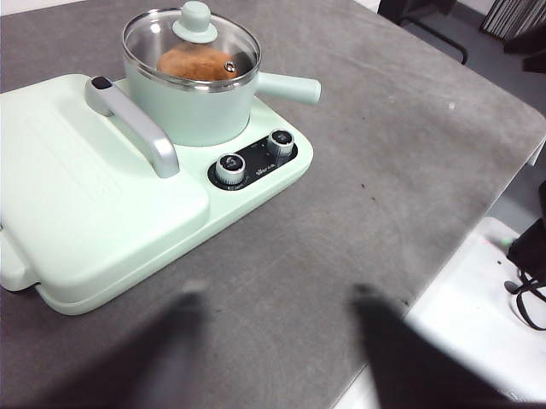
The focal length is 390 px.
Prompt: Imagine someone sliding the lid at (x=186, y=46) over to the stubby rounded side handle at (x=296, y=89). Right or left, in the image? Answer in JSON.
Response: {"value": "right"}

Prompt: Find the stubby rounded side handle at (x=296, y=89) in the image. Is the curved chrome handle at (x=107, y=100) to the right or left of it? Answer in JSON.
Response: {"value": "left"}

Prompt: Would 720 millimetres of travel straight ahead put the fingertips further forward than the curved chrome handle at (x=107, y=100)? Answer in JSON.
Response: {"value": true}

